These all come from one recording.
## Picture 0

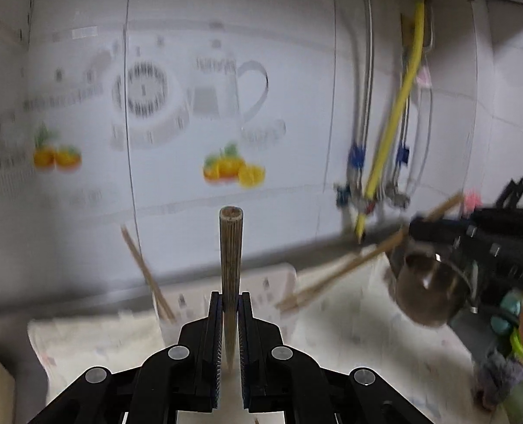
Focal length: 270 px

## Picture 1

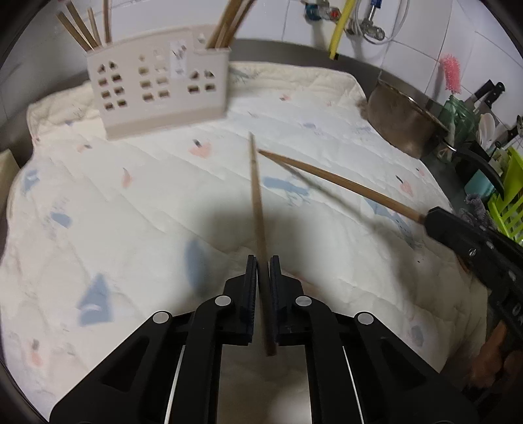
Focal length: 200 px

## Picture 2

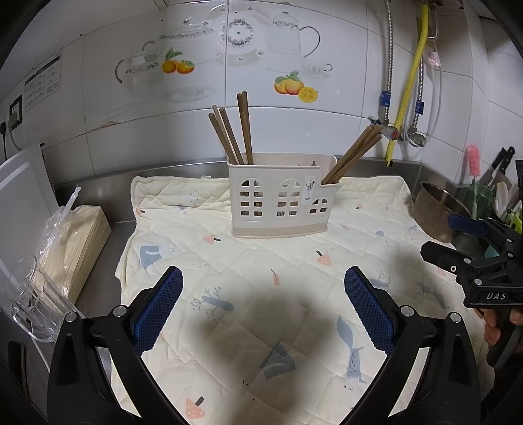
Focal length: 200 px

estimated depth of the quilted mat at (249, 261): 32.1 centimeters
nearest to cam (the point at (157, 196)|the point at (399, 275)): the point at (399, 275)
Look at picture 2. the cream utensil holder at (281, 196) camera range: 33.0 centimeters
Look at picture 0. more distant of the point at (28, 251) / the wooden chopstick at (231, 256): the point at (28, 251)
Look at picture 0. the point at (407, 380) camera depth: 33.4 centimeters
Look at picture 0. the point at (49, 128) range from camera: 23.0 centimeters
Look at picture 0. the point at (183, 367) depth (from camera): 7.0 centimeters
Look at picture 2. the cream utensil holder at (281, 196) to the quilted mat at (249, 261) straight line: 12.0 centimeters
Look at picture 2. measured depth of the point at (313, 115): 40.2 centimeters
